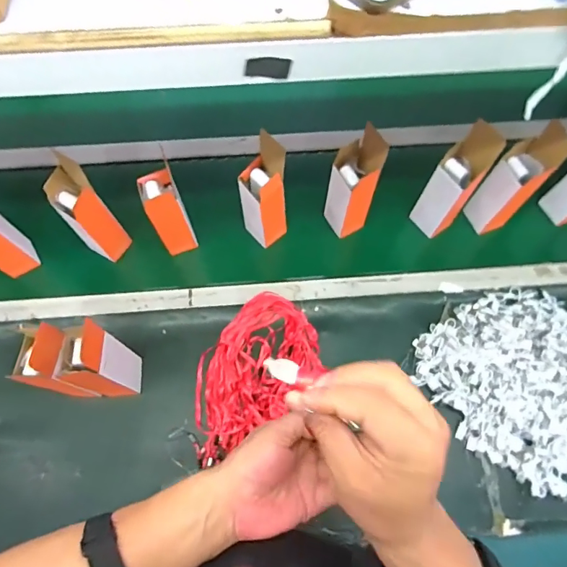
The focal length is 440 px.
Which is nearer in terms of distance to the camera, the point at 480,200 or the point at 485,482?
the point at 485,482

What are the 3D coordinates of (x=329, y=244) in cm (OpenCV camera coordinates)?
(10.6, -9.1, 101.1)

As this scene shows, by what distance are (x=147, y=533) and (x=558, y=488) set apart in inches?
25.72

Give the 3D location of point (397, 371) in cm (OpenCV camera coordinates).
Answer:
(7.2, 5.6, 27.6)

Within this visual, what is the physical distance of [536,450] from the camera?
2.300 feet

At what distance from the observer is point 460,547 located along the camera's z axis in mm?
314

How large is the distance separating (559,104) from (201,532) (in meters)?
1.511

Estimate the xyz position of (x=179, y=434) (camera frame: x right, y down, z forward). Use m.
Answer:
(-0.175, 0.256, 0.741)

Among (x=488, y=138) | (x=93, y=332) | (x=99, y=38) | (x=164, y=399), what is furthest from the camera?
(x=164, y=399)

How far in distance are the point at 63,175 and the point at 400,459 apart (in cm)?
68.0

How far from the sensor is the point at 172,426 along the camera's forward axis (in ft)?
2.453

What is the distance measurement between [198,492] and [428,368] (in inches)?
20.47

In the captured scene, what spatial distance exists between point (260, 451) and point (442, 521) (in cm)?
14.8

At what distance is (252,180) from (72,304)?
0.418m

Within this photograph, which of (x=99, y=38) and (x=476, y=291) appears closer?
(x=99, y=38)

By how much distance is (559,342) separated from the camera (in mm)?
750

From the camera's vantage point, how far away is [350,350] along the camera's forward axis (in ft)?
2.655

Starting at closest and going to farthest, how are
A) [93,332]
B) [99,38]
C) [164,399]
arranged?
1. [99,38]
2. [93,332]
3. [164,399]

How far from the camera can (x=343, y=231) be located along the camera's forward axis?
2.786ft

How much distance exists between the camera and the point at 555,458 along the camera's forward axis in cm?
69.6

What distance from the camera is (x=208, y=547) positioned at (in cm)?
35.7

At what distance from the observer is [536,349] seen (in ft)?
2.453

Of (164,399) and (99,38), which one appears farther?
(164,399)
